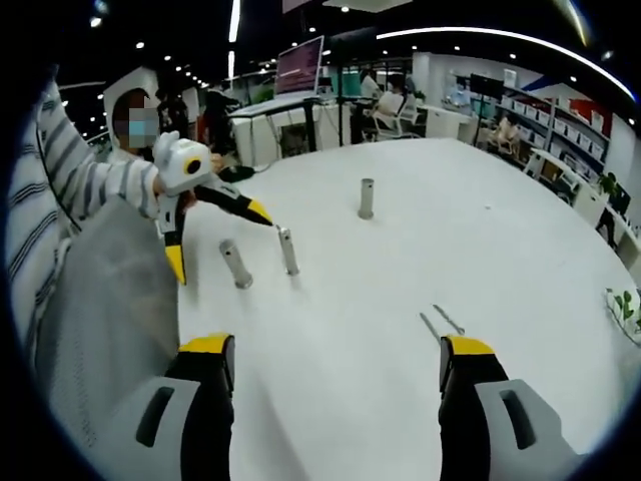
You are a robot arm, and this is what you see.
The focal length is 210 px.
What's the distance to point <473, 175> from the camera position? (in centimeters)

That's 49.9 centimeters.

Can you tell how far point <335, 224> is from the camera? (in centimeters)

It's 33.3 centimeters away.

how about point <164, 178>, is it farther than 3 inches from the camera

Yes.

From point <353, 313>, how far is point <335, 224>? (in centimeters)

Somewhere around 15.7 centimeters.

